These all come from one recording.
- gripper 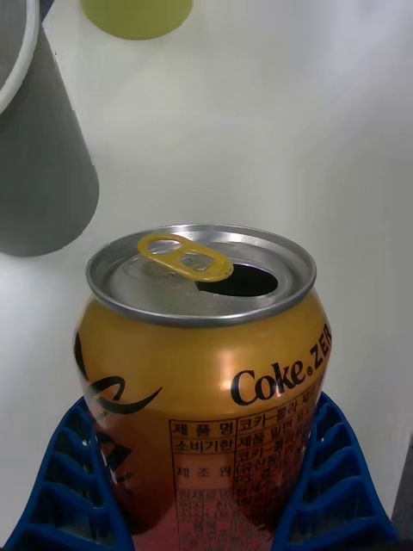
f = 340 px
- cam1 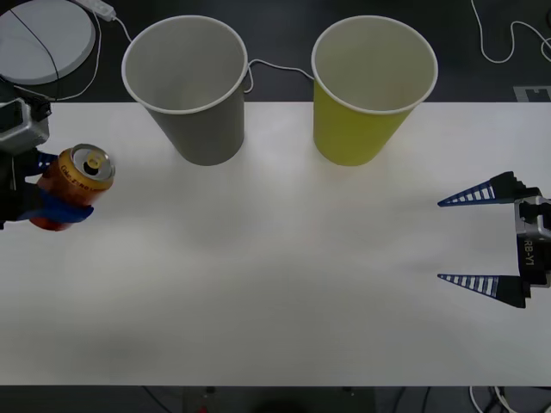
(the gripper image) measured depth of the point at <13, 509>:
344 millimeters
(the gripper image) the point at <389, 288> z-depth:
408 millimeters
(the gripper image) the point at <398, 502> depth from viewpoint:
368 millimeters
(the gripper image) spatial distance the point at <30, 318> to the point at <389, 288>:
423 millimeters
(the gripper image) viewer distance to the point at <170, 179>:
418 millimeters
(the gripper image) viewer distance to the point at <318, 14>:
474 millimeters
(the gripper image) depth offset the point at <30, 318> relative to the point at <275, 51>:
-81 millimeters
